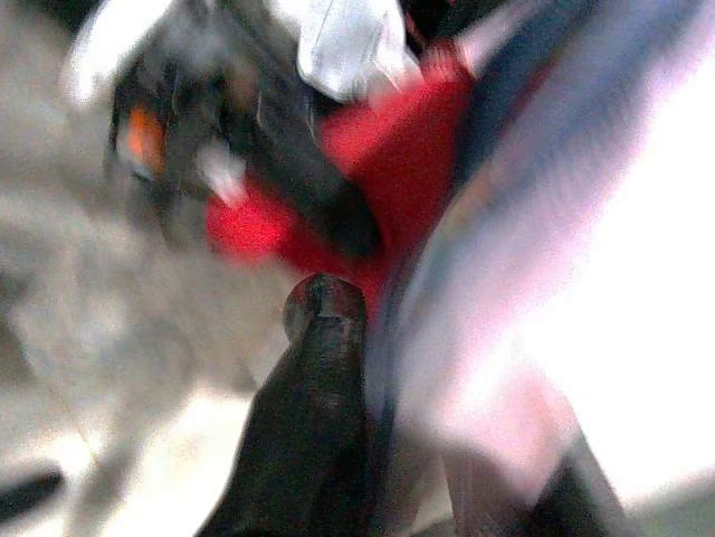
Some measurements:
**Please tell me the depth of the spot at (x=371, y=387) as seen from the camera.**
68 mm

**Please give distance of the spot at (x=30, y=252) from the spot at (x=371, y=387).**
938 mm

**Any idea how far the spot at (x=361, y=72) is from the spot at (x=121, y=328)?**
647 mm

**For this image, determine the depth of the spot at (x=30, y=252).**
799 mm

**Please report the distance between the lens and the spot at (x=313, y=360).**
65 mm

